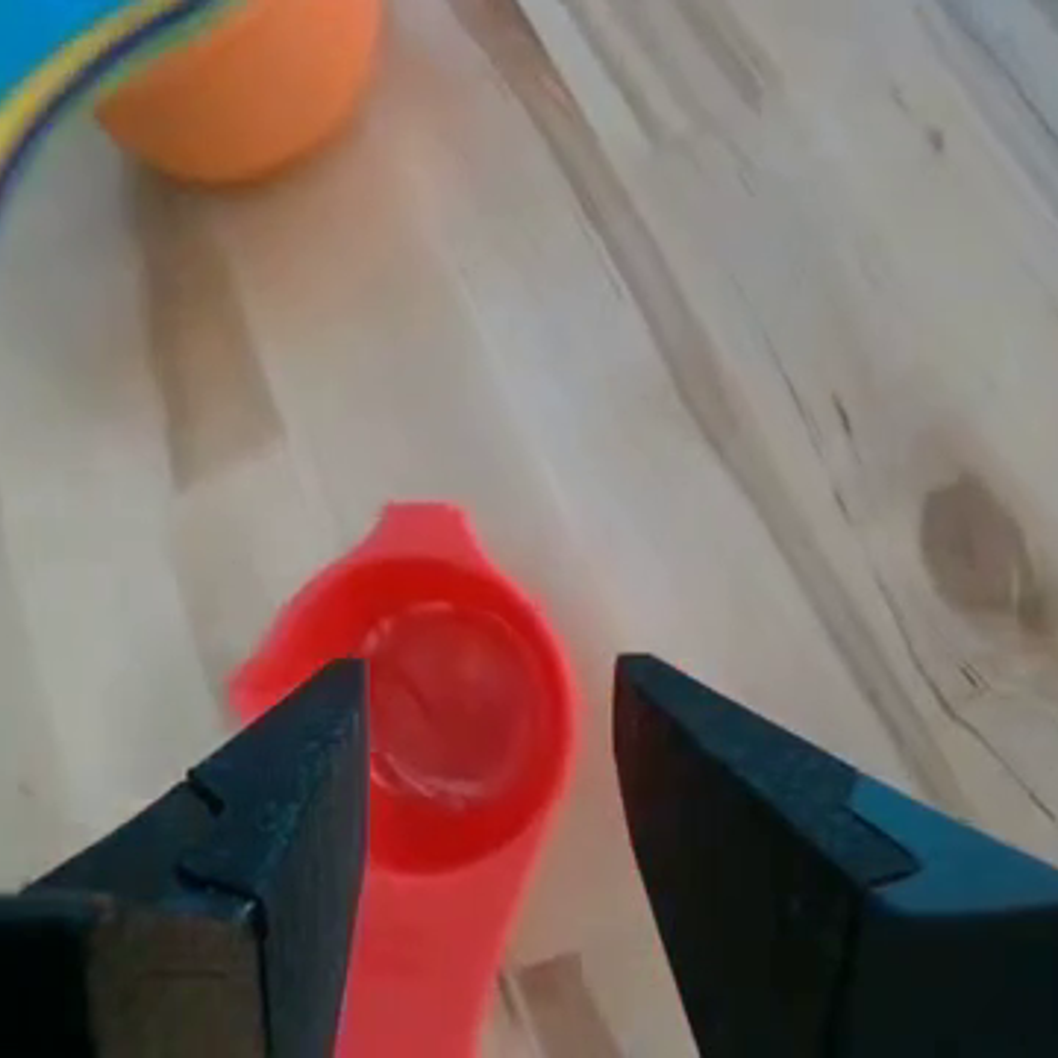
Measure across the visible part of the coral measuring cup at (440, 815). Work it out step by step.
Actual size ≈ 8.0 cm
Endpoints: (357, 544), (493, 985)
Size in pixels = √((493 − 357)² + (985 − 544)²) = 461 px
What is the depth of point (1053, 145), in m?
0.19
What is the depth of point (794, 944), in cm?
6.7
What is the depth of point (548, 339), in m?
0.21
